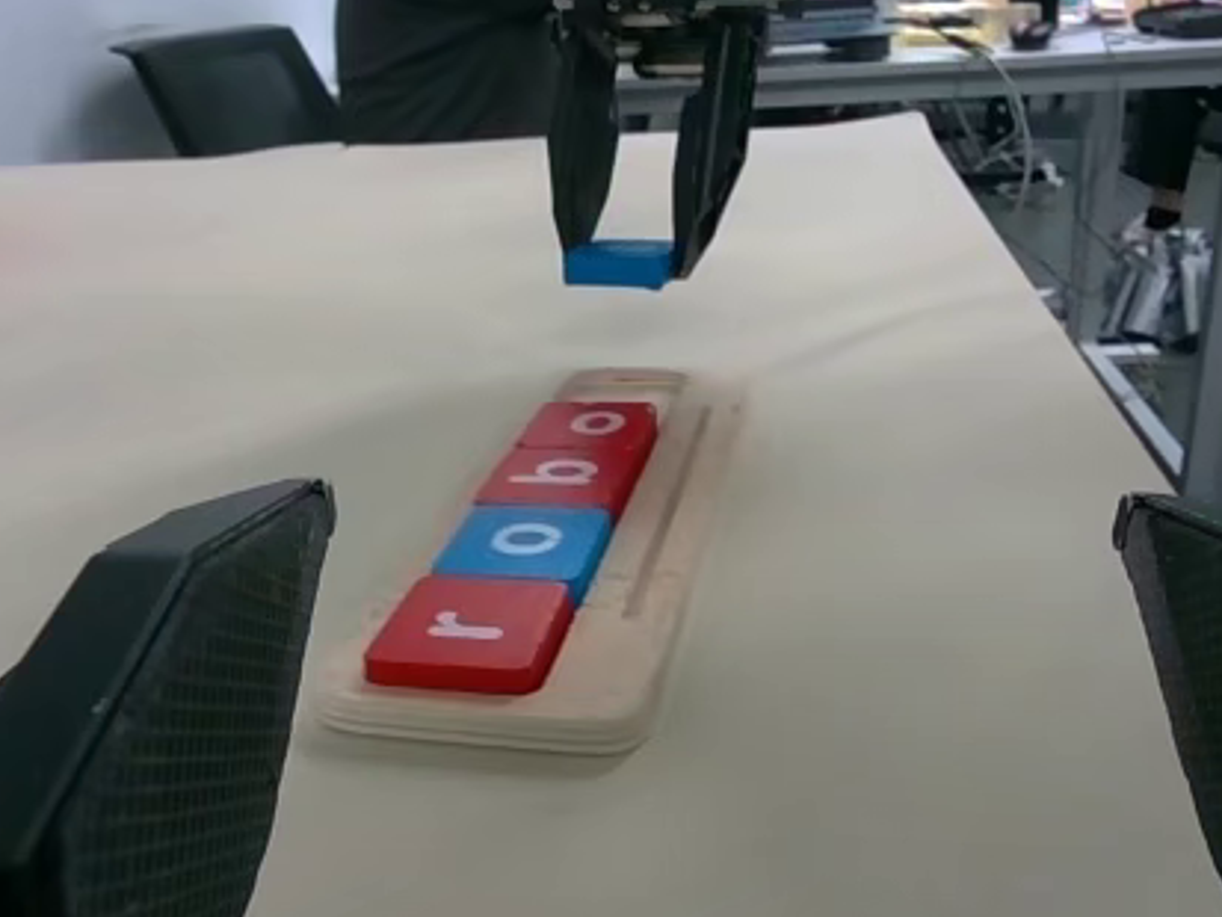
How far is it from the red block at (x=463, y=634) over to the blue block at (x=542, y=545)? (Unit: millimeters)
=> roughly 31 mm
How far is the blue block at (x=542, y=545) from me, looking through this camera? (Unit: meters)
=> It's about 0.224 m away.
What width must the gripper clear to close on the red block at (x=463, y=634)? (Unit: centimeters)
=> Just about 3.1 cm.
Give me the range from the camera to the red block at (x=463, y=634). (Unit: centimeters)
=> Roughly 19.9 cm from the viewpoint.
